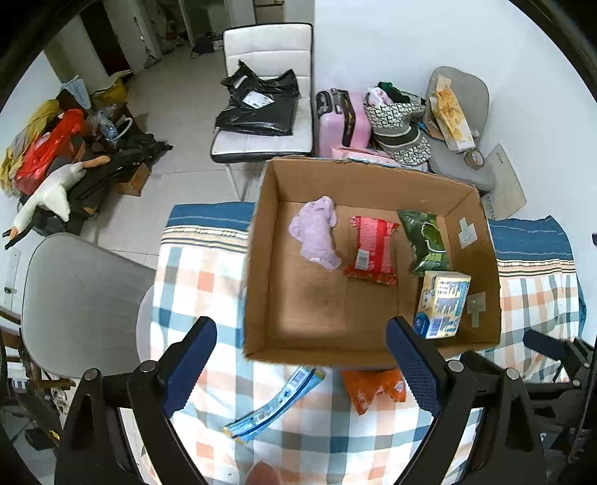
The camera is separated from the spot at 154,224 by 1.184 m.
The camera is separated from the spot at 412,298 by 0.324 m.
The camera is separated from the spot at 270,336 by 0.306 m.
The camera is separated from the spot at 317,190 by 0.341 m.
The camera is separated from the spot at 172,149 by 1.393 m.
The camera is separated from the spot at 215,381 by 0.280 m.
